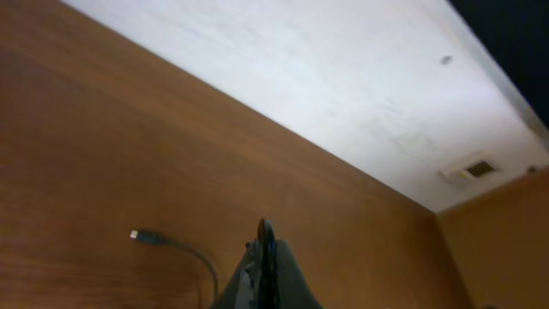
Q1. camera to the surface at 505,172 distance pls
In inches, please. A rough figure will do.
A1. 33

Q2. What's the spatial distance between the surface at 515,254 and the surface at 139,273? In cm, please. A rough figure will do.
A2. 100

